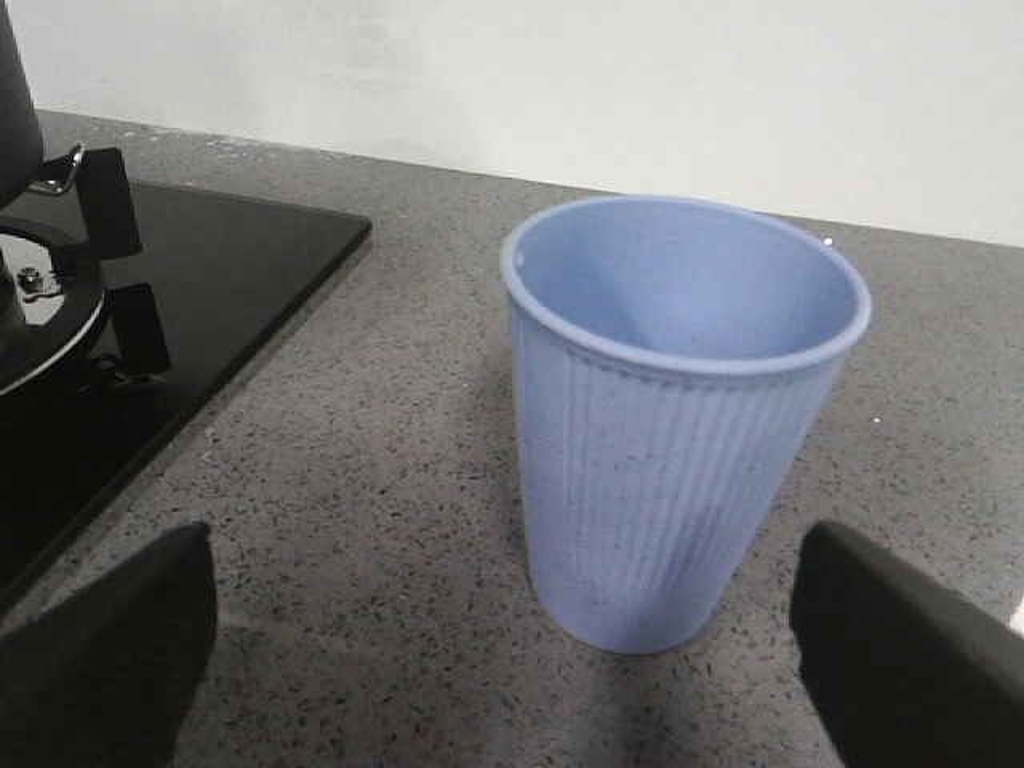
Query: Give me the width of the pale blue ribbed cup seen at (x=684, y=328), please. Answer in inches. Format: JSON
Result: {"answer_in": 2.7}
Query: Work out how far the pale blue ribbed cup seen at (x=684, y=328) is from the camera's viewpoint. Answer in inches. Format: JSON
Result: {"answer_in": 8.7}
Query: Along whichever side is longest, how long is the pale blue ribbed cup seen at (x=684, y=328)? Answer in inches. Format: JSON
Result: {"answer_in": 4.2}
